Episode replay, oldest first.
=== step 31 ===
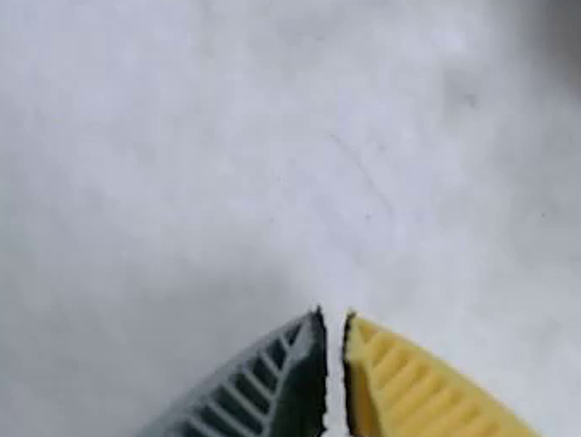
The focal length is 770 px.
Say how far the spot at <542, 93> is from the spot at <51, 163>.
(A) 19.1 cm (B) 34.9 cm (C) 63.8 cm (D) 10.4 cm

D

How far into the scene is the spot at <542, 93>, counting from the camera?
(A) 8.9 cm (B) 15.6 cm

B

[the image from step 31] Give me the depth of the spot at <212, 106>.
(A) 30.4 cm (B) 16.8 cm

B

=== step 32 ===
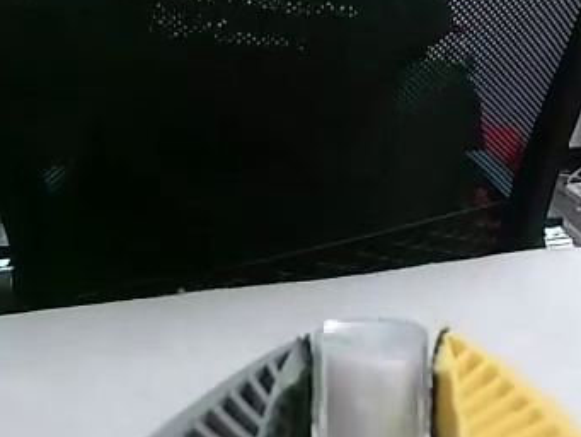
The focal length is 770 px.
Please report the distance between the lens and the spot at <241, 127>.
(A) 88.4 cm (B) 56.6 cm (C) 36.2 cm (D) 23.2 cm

B

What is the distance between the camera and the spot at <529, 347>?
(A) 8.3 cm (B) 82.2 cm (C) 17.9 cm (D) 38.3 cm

D

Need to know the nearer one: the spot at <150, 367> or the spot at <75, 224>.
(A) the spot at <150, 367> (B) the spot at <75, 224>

A

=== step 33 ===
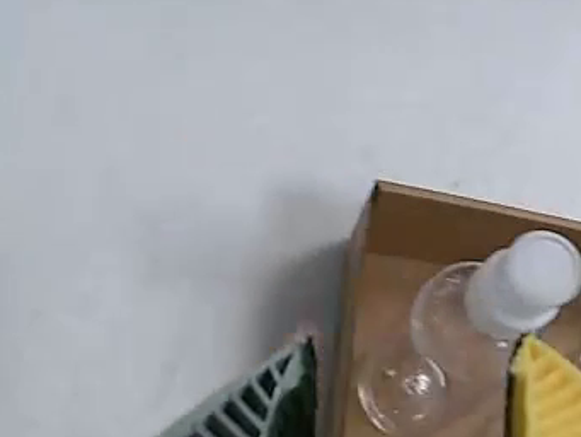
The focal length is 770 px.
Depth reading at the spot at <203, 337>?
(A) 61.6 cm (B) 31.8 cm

B

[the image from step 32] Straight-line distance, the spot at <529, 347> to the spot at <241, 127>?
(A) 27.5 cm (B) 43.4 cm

A

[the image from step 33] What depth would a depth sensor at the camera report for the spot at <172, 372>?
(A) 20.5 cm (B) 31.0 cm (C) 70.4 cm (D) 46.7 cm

B

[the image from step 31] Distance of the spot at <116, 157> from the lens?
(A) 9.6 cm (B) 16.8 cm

B

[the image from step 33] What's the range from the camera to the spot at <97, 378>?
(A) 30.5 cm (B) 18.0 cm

A

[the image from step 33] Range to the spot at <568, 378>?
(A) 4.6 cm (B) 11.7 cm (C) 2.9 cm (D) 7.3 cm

B

